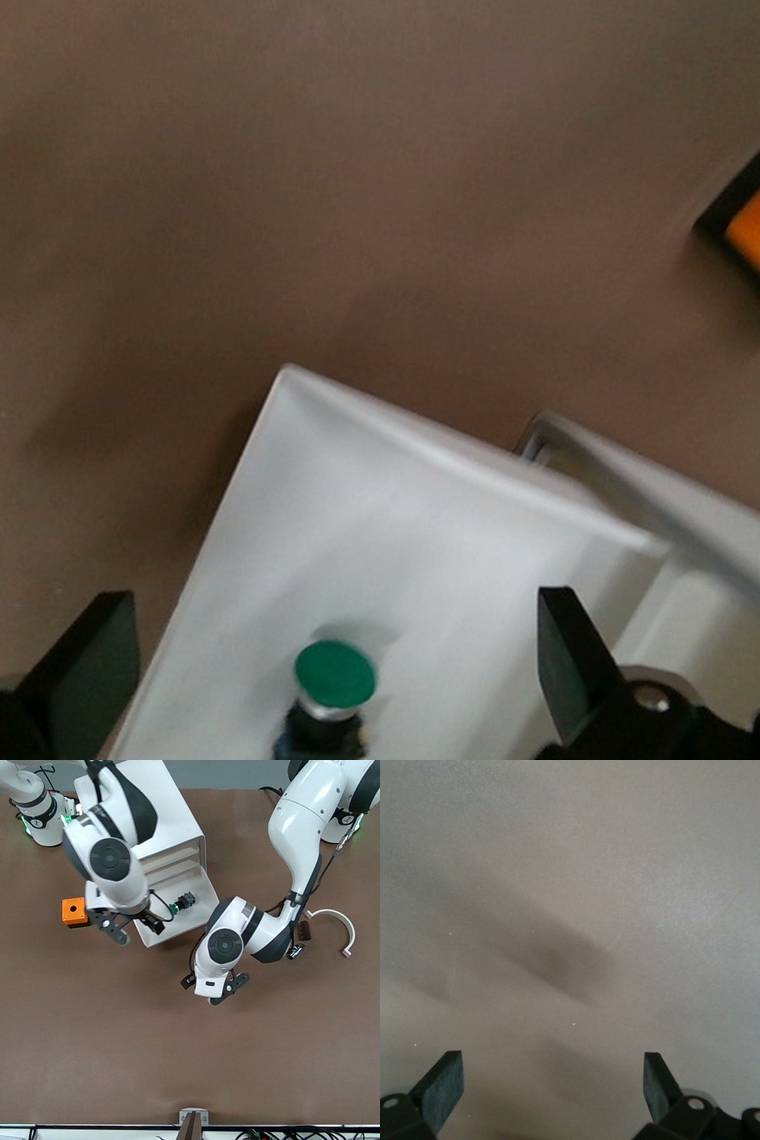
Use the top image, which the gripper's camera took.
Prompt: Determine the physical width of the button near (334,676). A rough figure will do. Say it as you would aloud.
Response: Thirty-five millimetres.

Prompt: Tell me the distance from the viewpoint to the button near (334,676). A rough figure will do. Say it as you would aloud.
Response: Three hundred five millimetres.

